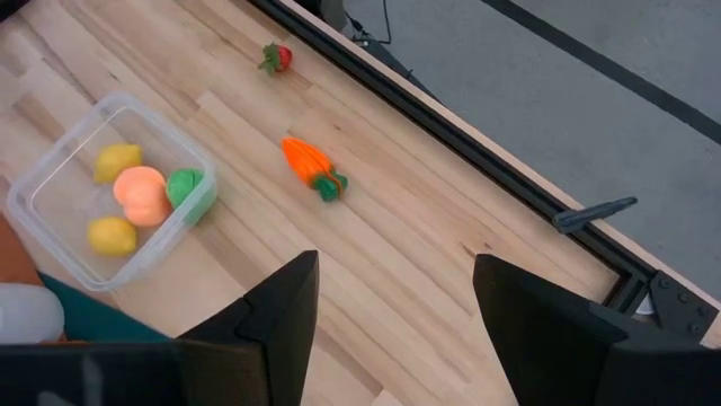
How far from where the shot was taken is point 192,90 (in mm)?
482

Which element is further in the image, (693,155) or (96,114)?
(693,155)

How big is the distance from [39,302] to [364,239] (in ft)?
1.15

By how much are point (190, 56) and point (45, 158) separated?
0.707 feet

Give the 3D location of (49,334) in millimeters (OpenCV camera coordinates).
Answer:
(-326, 135, 385)

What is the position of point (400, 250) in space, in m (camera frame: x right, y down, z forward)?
(0.047, 0.049, 0.406)

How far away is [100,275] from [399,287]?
0.34 m

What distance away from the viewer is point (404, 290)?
0.39 metres

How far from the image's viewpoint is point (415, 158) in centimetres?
43.5

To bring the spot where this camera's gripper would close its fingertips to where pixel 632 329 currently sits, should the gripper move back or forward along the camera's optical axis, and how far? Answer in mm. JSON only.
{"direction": "back", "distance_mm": 45}

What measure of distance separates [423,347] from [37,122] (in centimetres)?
56.4

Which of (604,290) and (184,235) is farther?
(184,235)

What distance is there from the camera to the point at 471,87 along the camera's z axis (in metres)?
1.37

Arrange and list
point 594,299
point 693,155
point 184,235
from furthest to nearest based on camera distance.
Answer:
point 693,155 > point 184,235 > point 594,299

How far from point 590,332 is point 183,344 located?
65 mm

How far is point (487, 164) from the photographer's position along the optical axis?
416 millimetres

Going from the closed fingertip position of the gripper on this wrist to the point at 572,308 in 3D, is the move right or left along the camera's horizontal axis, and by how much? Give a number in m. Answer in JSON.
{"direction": "right", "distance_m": 0.032}

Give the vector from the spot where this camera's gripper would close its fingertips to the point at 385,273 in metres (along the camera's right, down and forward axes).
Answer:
(0.020, 0.054, 0.290)

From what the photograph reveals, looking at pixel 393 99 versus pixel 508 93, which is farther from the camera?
pixel 508 93

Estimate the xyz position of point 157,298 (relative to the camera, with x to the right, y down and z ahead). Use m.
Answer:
(-0.223, 0.102, 0.407)

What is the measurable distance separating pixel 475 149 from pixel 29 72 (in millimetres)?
610

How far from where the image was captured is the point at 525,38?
4.652 feet

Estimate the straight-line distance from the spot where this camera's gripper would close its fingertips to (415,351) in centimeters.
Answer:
30.0

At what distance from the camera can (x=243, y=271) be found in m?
0.41

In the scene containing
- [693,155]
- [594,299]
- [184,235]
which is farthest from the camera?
[693,155]

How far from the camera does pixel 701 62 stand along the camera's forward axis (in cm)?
133.8

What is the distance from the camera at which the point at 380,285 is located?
0.40 m
